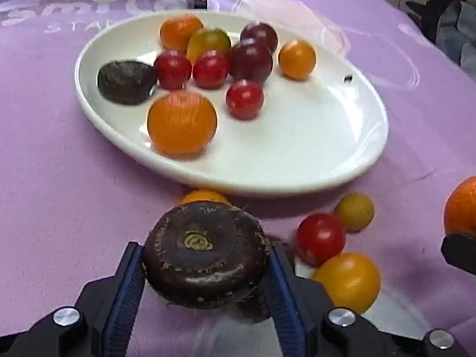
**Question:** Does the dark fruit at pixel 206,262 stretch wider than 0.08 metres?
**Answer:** No

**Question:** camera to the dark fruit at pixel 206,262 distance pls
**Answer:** 4 inches

